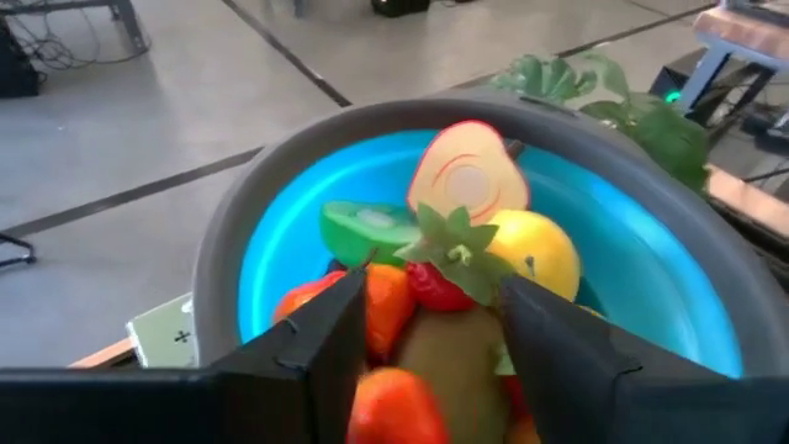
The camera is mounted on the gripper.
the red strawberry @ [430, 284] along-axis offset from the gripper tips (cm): 3
